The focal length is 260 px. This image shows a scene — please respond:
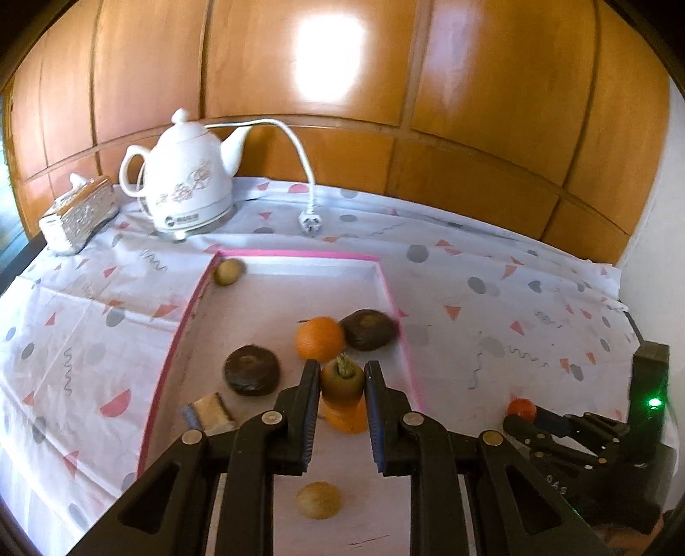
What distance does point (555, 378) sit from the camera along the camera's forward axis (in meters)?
0.233

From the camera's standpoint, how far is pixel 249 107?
36.4cm

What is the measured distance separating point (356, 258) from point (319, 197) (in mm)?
204

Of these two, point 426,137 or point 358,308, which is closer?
point 358,308

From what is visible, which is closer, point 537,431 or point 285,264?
point 537,431

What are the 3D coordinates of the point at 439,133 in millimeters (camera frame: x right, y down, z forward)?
(175, -291, 375)

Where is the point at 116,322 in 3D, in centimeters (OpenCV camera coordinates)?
(-25.1, 2.7, 21.6)

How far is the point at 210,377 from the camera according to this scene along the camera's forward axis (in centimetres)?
19.2

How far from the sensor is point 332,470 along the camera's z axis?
0.499 ft

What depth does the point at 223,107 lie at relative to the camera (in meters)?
0.362

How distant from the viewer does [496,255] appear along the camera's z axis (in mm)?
414

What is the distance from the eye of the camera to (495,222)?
47.2 cm

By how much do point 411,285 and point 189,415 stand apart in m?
0.273

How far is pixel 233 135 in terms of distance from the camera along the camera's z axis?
0.318 metres

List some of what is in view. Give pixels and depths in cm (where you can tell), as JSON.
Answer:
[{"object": "tissue box", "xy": [79, 213]}, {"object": "orange carrot", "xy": [341, 382], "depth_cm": 10.5}, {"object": "pink-rimmed tray", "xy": [299, 256], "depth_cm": 28.8}, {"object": "white kettle", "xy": [188, 180], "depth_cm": 29.5}]

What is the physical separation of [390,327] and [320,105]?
1.281 ft

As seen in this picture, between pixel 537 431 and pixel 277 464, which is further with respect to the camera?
pixel 537 431

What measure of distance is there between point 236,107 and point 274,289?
0.372 m
